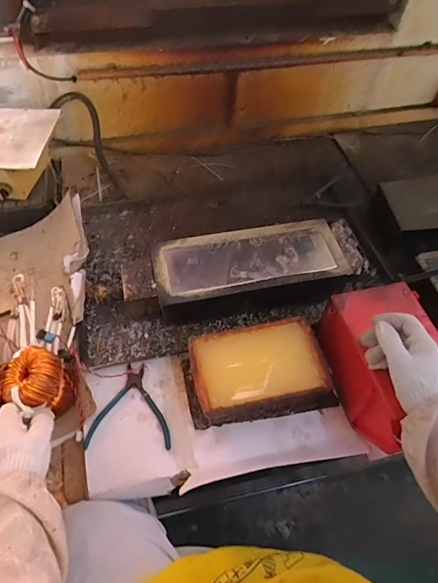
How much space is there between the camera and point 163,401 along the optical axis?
63.3 cm

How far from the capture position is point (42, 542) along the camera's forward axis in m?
0.384

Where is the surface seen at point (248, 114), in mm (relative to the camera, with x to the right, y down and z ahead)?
(80, -477, 1071)

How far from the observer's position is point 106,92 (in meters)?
0.930

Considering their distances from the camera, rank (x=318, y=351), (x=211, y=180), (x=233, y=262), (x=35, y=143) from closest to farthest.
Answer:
(x=318, y=351)
(x=233, y=262)
(x=35, y=143)
(x=211, y=180)

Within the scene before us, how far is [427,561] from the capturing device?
1131mm

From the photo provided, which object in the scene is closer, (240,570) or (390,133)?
(240,570)

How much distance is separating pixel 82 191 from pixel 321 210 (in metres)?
0.559

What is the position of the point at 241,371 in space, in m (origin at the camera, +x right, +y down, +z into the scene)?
(0.034, 0.123, 0.610)

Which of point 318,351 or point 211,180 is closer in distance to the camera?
point 318,351

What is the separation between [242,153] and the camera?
1056mm

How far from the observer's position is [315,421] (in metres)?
0.612

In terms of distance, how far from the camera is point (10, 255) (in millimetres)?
820

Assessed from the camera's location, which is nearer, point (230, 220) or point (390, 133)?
point (230, 220)

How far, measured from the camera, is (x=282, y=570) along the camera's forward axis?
50.8 cm

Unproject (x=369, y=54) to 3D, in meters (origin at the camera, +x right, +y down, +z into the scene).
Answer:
(0.398, -0.626, 1.052)

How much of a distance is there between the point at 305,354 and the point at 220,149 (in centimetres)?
66.2

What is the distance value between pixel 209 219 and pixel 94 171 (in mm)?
333

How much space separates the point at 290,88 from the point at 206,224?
48.4cm

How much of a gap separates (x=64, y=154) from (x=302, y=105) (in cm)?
64.7

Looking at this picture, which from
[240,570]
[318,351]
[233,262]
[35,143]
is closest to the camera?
[240,570]

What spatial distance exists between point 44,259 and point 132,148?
419mm

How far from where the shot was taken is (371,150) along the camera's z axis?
1.122 m
